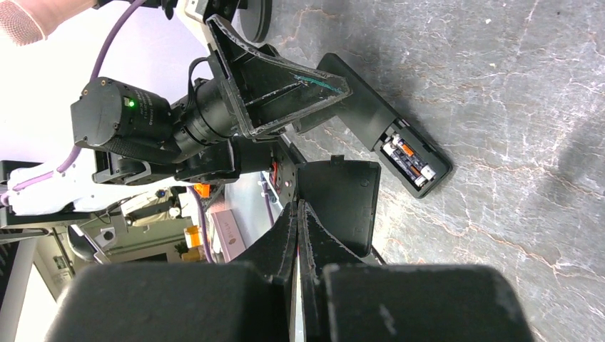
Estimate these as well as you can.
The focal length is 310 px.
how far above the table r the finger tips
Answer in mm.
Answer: 131 mm
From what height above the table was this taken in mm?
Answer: 193 mm
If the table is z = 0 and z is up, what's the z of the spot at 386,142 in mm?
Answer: 17 mm
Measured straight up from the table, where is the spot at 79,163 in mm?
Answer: 265 mm
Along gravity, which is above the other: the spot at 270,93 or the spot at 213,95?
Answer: the spot at 213,95
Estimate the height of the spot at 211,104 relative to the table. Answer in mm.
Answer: 135 mm
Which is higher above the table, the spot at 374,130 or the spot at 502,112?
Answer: the spot at 374,130
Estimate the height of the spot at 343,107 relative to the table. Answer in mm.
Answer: 23 mm
